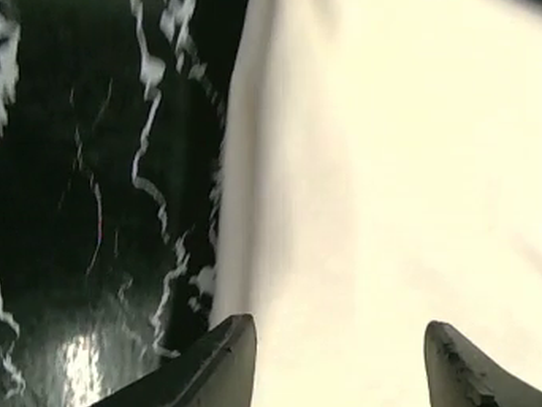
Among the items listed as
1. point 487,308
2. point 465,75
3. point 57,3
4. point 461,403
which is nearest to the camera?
point 461,403

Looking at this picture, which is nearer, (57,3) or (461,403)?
(461,403)

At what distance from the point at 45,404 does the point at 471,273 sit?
0.16 metres

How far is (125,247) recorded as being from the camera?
197 millimetres

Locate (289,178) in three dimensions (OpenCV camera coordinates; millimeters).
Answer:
(6, -8, 205)

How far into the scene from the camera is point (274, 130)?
199 millimetres

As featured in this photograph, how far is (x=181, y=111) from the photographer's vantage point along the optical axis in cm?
20.3

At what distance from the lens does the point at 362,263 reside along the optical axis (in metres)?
0.22

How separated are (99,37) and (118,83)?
13mm

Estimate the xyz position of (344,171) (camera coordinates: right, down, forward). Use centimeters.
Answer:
(2.6, -1.1, 21.3)

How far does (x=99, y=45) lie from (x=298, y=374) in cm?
12.3

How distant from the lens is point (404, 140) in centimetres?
22.0

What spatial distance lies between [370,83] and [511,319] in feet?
0.42

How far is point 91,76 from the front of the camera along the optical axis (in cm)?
18.9

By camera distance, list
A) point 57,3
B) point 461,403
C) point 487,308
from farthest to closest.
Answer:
point 487,308 > point 57,3 > point 461,403

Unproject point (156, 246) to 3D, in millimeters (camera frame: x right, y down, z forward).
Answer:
(-36, 14, 202)

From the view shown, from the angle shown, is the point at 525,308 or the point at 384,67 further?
the point at 525,308

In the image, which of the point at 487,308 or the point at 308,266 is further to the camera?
the point at 487,308

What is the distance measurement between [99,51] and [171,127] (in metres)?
0.03

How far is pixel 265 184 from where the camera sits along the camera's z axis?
202mm

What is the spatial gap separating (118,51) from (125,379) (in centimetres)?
10.1

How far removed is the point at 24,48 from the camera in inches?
7.08

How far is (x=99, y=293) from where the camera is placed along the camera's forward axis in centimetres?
19.4
